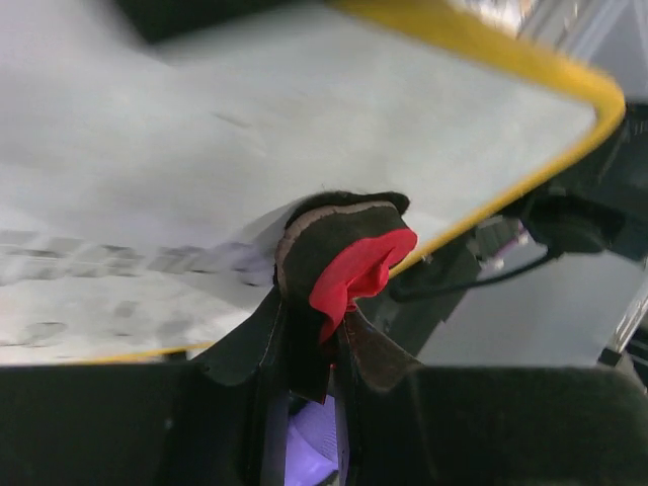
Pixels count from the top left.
How far does the surface at (87, 200) lie from the point of view of this shot?
(1) 46 mm (2) 85 mm (3) 25 mm
Answer: (2)
What is the distance between the camera and the surface at (87, 391)?
(1) 33 mm (2) 57 mm
Answer: (1)
Depth estimate for the surface at (385, 311), please.
(1) 171 mm (2) 329 mm
Answer: (2)
Say the depth of the surface at (324, 459).
(1) 184 mm (2) 275 mm
Answer: (2)
Tell me if the surface at (158, 257) is nearer to the camera than 200 mm.
(1) No (2) Yes
Answer: (2)
Find the distance between the surface at (194, 207) and the camera.
(1) 47 mm (2) 96 mm (3) 194 mm
Answer: (2)
